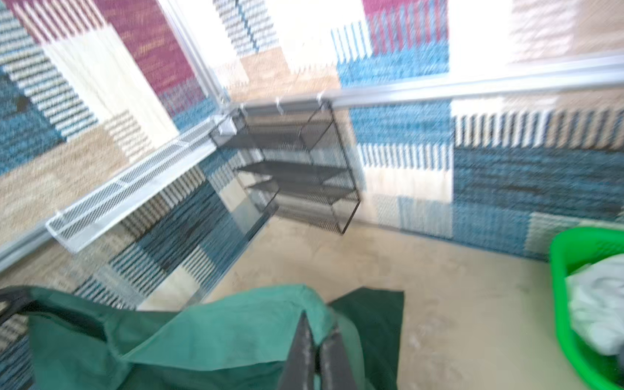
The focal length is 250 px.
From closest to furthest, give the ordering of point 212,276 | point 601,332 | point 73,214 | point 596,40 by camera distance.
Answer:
point 596,40, point 601,332, point 73,214, point 212,276

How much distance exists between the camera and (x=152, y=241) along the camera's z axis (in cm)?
68.7

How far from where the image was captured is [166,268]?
0.726 metres

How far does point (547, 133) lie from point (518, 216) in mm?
182

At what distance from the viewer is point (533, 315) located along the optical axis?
46.0 cm

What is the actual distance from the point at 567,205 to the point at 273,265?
69.1cm

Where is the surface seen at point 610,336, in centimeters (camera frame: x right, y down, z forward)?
(45.0, 19.9, 37.6)

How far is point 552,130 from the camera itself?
39.5cm

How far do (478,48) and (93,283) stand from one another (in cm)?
89.8

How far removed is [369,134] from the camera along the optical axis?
0.590 m

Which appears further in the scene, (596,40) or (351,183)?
(351,183)

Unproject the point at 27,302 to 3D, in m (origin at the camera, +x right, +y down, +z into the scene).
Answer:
(-0.301, 0.107, 0.271)

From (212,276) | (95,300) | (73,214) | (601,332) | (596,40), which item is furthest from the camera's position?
(212,276)

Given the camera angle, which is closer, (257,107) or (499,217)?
(499,217)

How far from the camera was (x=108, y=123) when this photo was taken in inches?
22.81

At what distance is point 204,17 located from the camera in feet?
2.029

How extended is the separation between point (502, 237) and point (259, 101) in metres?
0.676

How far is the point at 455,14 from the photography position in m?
0.361

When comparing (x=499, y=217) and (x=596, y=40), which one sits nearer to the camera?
(x=596, y=40)

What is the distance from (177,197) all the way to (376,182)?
565mm

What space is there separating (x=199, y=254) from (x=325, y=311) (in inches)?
32.00

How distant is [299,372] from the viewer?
0.067m

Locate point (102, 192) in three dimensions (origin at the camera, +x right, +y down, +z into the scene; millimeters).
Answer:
(-462, -5, 557)
